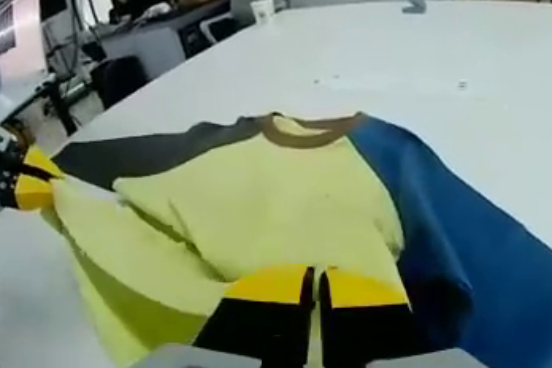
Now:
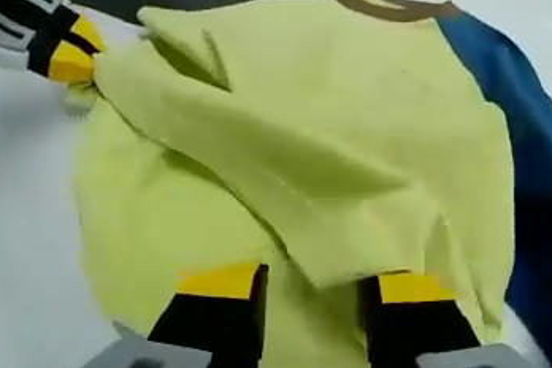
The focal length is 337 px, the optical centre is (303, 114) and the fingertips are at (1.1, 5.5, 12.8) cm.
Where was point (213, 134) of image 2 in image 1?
[188, 285]
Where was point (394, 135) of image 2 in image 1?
[318, 254]
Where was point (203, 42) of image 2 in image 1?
[169, 208]
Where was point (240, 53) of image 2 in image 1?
[197, 209]
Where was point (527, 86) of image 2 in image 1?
[427, 175]
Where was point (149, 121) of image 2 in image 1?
[135, 275]
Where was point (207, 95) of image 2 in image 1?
[177, 252]
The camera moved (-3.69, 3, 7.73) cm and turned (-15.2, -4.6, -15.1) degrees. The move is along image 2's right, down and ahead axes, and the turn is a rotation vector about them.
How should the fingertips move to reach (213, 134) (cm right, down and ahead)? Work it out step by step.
Same point in image 1: (188, 285)
Lens distortion: too large to triangulate
Estimated depth ≈ 16.6 cm
Right of the camera ≈ -4.6 cm
Down from the camera ≈ 1.0 cm
From the fingertips = (right, down, depth) − fingertips = (-4.6, 1.0, 16.6) − (1.1, 5.5, 12.8) = (-5.7, -4.5, 3.8) cm
Between the fingers? no
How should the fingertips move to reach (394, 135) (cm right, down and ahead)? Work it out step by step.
Same point in image 1: (318, 254)
Lens distortion: small
Corrected for the turn = (318, 254) rotated by (15.2, 4.6, 15.1) degrees = (320, 161)
Disparity in x = 320 − 394 = -74 px
Pixels from centre = 320 − 303 = 17 px
Depth = (focal length × move right − pixels from centre × move ahead) ÷ disparity = (337 × (-3.69) − 17 × 7.73) ÷ (-74) = (-1243.53 − 131.41) ÷ (-74) = -1374.94 ÷ (-74) = 18.6 cm
Right of the camera = (x − centre x) × depth ÷ focal length = (394 − 303) × 18.6 ÷ 337 = 5.0 cm
Down from the camera = (y − centre y) × depth ÷ focal length = (135 − 114) × 18.6 ÷ 337 = 1.2 cm
From the fingertips = (right, down, depth) − fingertips = (5.0, 1.2, 18.6) − (1.1, 5.5, 12.8) = (3.9, -4.3, 5.8) cm
Between the fingers? no
